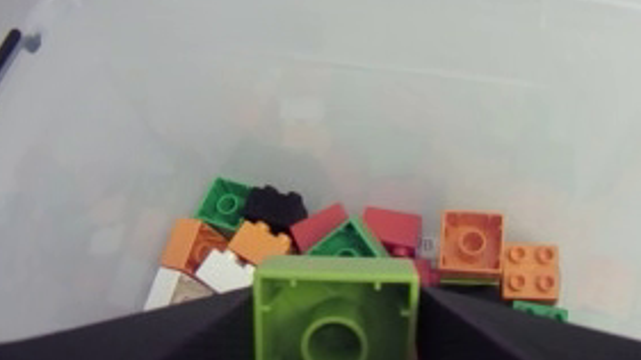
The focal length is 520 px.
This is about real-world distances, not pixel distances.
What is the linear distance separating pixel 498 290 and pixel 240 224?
148mm

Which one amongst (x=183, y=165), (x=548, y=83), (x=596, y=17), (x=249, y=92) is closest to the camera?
(x=596, y=17)

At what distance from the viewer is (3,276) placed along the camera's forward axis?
0.644ft

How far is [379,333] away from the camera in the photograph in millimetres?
99

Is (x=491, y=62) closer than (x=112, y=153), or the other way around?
(x=491, y=62)

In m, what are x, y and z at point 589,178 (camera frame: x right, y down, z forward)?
(0.117, 0.000, 0.205)

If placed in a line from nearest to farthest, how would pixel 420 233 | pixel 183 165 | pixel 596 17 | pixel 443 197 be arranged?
pixel 596 17
pixel 443 197
pixel 420 233
pixel 183 165

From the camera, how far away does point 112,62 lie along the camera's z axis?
9.33 inches

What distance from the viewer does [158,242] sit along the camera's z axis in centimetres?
29.9

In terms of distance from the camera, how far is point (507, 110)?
0.191 metres

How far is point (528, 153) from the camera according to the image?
207 millimetres

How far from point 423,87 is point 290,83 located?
58mm

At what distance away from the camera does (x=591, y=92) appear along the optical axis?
0.168 meters

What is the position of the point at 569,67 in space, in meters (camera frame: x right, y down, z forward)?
(0.087, -0.039, 0.164)

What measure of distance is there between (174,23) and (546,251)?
0.714 feet

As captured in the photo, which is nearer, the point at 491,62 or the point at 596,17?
the point at 596,17

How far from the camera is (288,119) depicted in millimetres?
243

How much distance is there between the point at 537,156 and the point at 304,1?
115 millimetres

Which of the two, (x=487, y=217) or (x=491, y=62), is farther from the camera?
(x=487, y=217)

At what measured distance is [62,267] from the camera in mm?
230

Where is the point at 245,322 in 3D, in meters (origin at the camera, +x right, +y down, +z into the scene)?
(-0.013, 0.024, 0.085)

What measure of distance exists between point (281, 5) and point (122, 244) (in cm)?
16.0

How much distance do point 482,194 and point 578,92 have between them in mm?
84
